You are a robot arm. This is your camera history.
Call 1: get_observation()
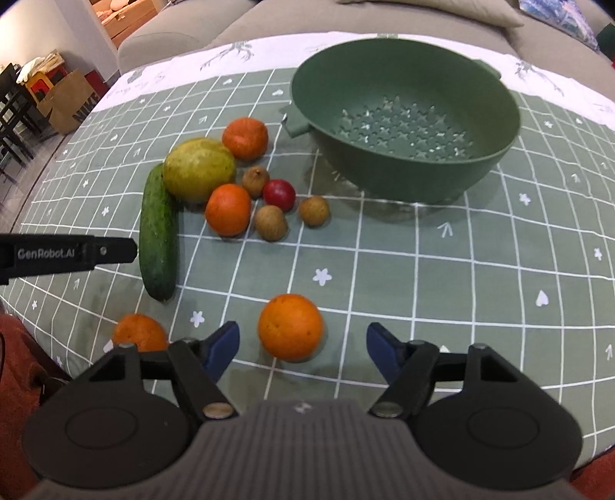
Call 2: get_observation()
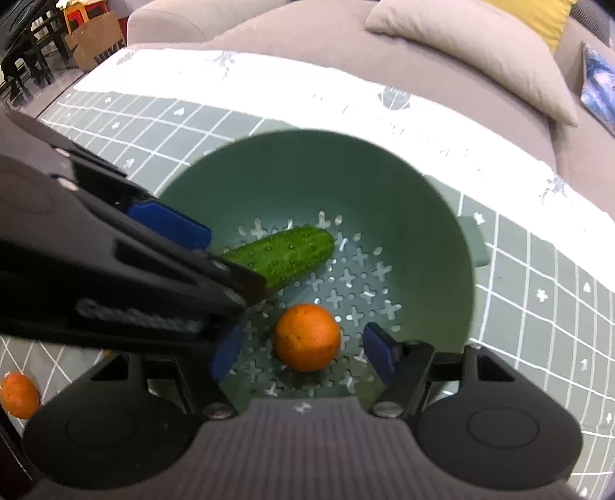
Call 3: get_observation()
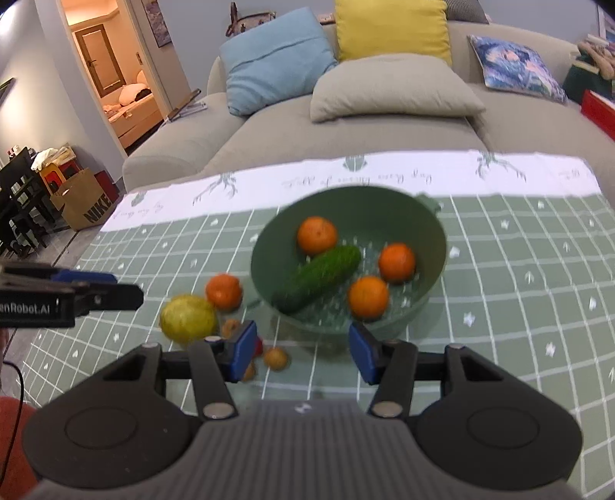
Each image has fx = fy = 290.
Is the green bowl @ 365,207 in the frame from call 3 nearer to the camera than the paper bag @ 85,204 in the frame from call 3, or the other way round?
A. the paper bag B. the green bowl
B. the green bowl
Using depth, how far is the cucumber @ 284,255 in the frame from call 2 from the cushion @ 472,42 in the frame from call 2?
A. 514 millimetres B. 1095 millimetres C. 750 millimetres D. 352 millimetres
A. 514 millimetres
